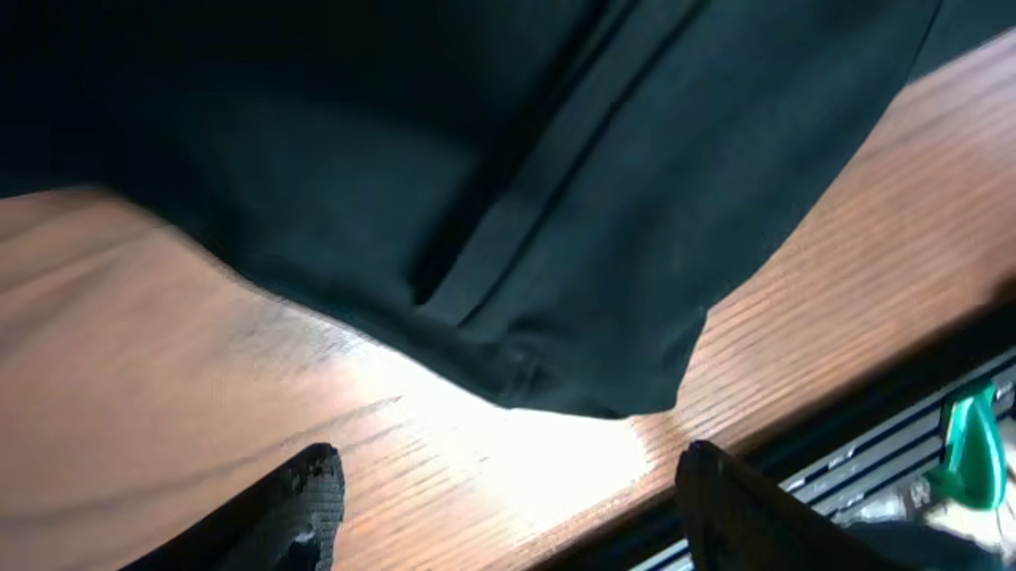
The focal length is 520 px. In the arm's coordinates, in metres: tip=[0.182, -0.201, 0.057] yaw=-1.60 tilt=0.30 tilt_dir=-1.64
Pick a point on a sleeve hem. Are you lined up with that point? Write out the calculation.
Sleeve hem: pixel (524, 302)
Spot straight below the gripper: (439, 299)
Gap right in the image ≈ 0.027 m
Gap up in the image ≈ -0.005 m
Image right, in the arm's axes = (cos(yaw), sin(yaw)) = (cos(-1.60), sin(-1.60)) = (-0.029, -1.000)
Image up, in the arm's axes = (-sin(yaw), cos(yaw)) = (1.000, -0.029)
Move = gap right × image right + gap up × image up = 0.027 × (-0.029, -1.000) + (-0.005) × (1.000, -0.029) = (-0.006, -0.027) m
Goal = tip + move = (0.182, -0.201) + (-0.006, -0.027) = (0.176, -0.228) m
Length of the move = √((-0.006)² + (-0.027)²) = 0.028 m
Lined up (within 0.02 m)? 0.028 ≥ 0.02, so no
